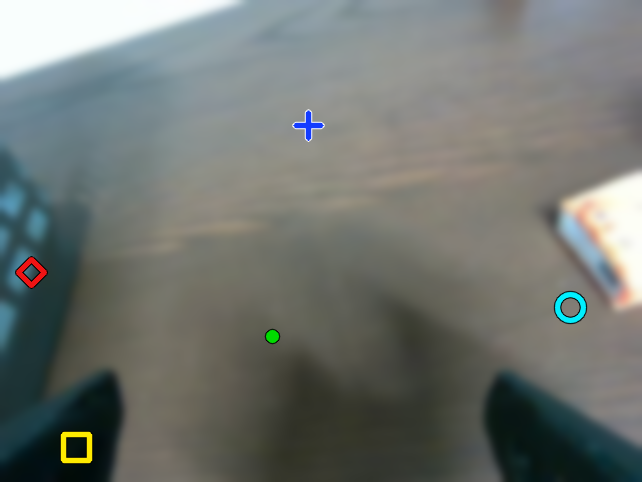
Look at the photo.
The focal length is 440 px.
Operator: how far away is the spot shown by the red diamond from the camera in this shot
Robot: approx. 24.7cm
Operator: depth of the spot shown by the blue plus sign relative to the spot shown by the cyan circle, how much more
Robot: approx. 12.5cm
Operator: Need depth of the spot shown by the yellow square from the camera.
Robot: approx. 7.9cm
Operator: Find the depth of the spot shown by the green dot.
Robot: approx. 24.0cm
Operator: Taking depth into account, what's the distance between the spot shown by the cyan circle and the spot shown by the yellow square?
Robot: approx. 21.5cm
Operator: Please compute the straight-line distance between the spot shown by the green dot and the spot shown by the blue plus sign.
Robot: approx. 17.5cm
